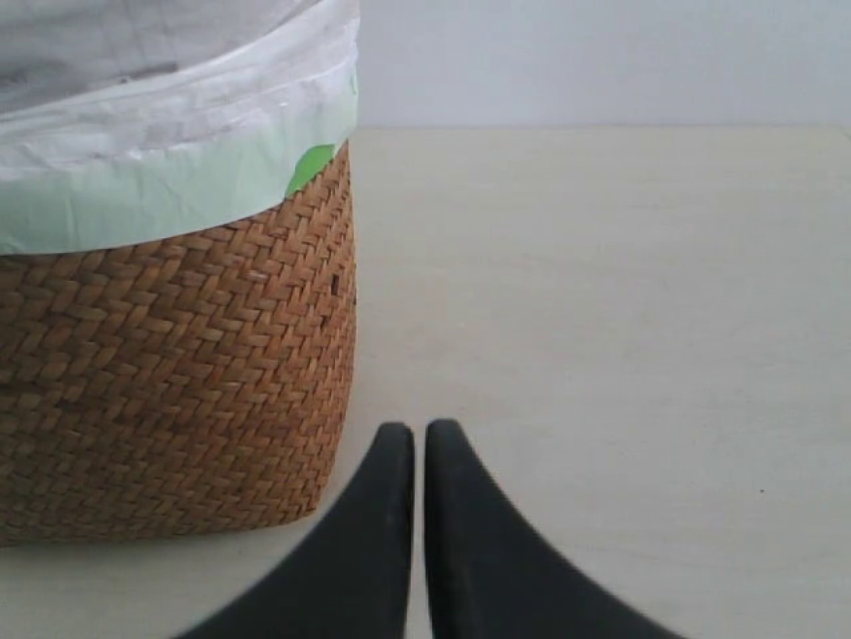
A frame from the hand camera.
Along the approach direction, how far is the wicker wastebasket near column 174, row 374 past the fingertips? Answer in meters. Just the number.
0.104
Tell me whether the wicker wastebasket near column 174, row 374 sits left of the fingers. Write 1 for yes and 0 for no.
1
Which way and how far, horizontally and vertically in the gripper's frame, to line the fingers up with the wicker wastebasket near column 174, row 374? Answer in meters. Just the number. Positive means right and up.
(-0.085, -0.035)
